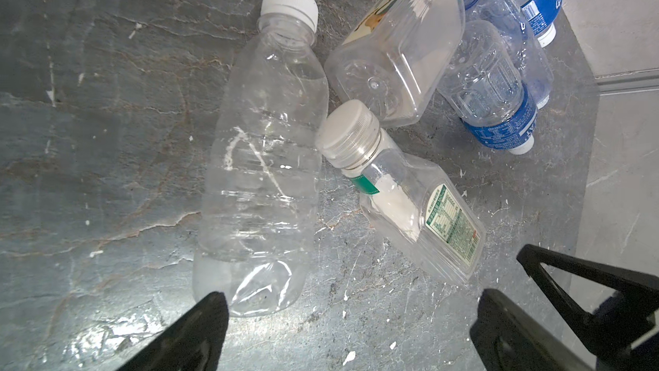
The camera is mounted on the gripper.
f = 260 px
The small green-labelled bottle located at (418, 213) is the target; the vertical direction the square bottle located at (397, 53) needs to travel in the image is down.
From the small green-labelled bottle located at (418, 213), the jaws are off to the left as seen in the photo.
The correct sideways move for the gripper to avoid the square bottle located at (397, 53) is to the left.
